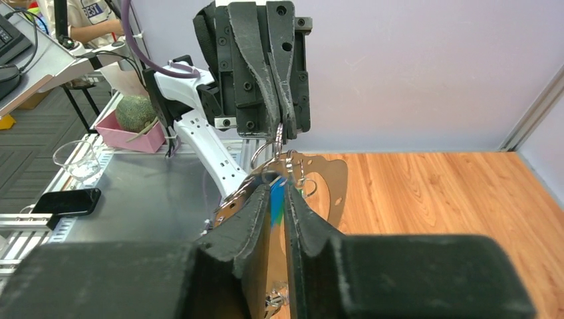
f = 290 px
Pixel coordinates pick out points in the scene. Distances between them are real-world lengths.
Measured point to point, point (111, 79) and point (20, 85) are 499 millimetres apart.
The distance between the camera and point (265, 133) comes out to 217 millimetres.
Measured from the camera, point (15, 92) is 391 millimetres away.
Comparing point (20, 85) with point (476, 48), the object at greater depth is point (476, 48).
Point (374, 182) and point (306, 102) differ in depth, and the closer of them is point (306, 102).
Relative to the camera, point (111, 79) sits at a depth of 856 millimetres.
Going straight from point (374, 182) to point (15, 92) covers 729 millimetres.
